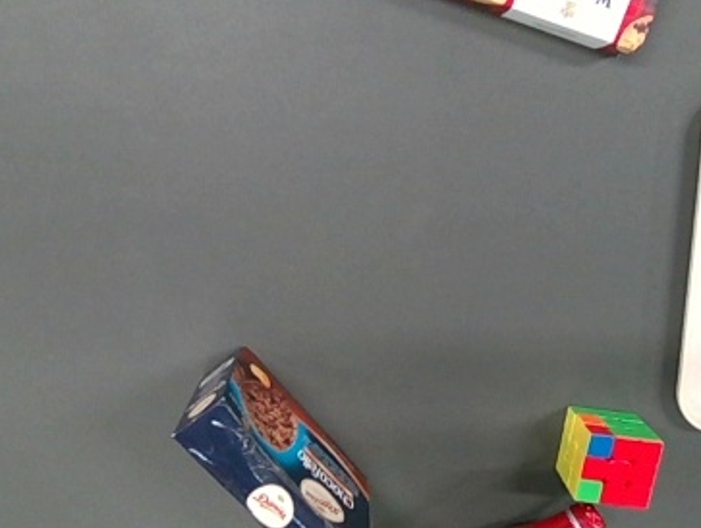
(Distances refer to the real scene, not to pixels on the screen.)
> how far is it pixel [674, 215] to pixel [8, 314]
No need to be exact.
468 millimeters
> What is the direct line distance between pixel [427, 66] and pixel [224, 264]? No need to be exact.
188 millimeters
> Between pixel [466, 399] and pixel [671, 169], how far is it? No need to be exact.
212 millimeters
